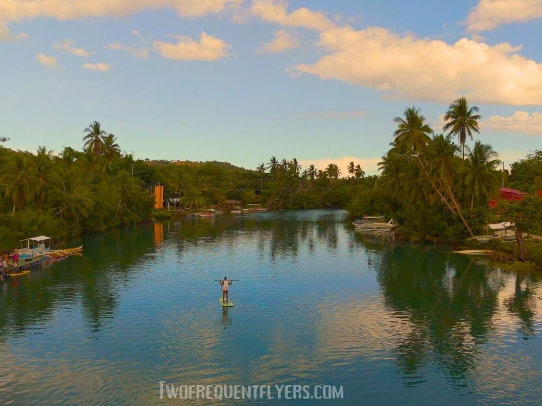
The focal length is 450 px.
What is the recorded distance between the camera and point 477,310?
36091 mm

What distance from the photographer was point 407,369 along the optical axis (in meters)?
24.4

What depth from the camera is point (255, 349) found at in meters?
26.5

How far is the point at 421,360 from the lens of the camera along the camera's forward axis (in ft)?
84.0

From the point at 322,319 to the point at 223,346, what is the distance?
8964 mm

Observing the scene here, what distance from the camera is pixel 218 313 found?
3373cm

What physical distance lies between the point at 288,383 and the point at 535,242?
52169 mm

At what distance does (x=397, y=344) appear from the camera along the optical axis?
2787 cm

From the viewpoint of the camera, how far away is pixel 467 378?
23.4 m

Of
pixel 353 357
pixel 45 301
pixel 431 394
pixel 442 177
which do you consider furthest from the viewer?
pixel 442 177

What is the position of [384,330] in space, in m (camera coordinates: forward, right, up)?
(30.72, 7.56, -8.54)

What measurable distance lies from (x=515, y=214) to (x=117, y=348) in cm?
4544

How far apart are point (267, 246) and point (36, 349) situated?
51.1m

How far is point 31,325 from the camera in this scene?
1186 inches

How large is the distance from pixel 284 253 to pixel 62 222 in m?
35.0

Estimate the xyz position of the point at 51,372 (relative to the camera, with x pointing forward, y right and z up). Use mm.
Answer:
(22604, -11210, -8648)

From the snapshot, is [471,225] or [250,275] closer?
[250,275]

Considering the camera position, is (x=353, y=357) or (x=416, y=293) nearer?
(x=353, y=357)

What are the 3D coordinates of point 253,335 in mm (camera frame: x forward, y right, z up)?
(28853, -1115, -8480)

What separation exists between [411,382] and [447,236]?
55485 millimetres

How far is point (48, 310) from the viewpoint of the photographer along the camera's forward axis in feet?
111

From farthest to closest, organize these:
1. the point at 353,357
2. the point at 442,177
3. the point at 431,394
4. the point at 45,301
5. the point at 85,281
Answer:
the point at 442,177
the point at 85,281
the point at 45,301
the point at 353,357
the point at 431,394

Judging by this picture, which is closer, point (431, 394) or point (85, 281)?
point (431, 394)
